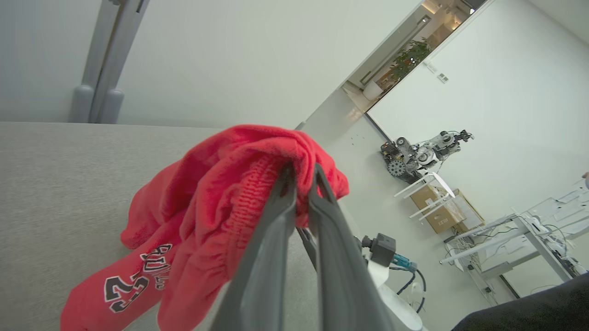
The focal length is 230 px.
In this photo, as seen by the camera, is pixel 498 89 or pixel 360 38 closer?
pixel 360 38

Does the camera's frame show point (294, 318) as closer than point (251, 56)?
Yes

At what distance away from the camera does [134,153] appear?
38.5cm

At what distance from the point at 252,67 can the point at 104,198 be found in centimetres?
60.4

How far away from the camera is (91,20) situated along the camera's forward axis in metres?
0.43

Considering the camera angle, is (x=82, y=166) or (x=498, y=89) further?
(x=498, y=89)

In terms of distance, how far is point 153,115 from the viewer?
0.71 m

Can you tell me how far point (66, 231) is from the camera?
25.2cm

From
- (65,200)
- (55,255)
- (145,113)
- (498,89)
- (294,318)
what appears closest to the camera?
(55,255)

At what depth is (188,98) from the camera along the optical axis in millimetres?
727

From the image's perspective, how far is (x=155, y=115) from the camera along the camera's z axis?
0.72 m

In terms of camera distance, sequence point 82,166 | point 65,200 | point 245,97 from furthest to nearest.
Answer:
point 245,97, point 82,166, point 65,200

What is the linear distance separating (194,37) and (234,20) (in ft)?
0.38

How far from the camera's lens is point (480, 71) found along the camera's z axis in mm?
3033

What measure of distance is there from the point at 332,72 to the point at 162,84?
28.09 inches

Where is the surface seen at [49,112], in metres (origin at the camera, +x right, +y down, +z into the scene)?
(-0.613, -0.110, 0.526)

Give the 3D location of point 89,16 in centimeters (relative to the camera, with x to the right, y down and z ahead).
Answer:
(-41.6, -28.4, 42.6)

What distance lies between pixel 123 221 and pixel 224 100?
59.9 cm

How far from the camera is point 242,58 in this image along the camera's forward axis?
0.71 m

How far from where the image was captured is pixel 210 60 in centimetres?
66.3

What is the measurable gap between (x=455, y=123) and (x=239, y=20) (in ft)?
12.08

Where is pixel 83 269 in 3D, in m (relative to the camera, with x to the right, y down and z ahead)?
(-0.243, 0.130, 0.241)

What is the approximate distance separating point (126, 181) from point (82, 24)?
1.200 ft
